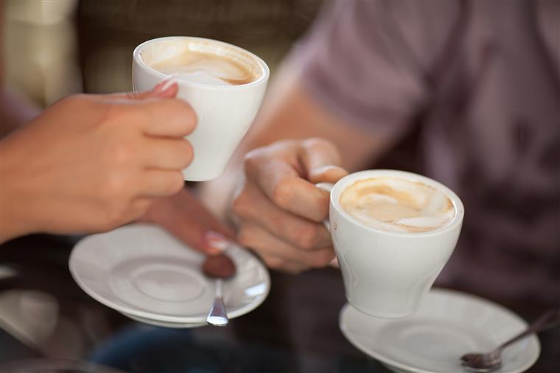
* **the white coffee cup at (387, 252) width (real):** 9.5 cm.
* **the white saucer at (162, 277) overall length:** 14.4 cm.
